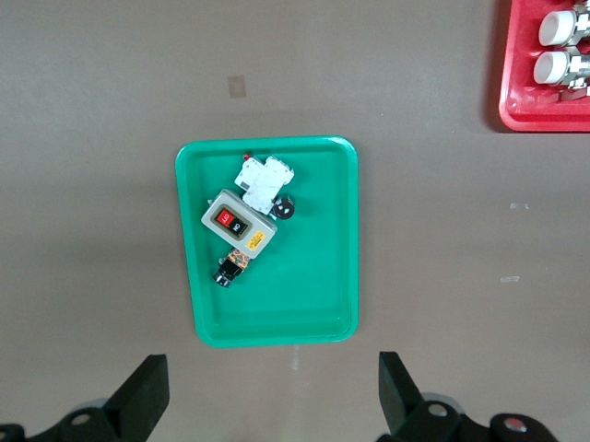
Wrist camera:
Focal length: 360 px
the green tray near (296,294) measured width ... 262 mm
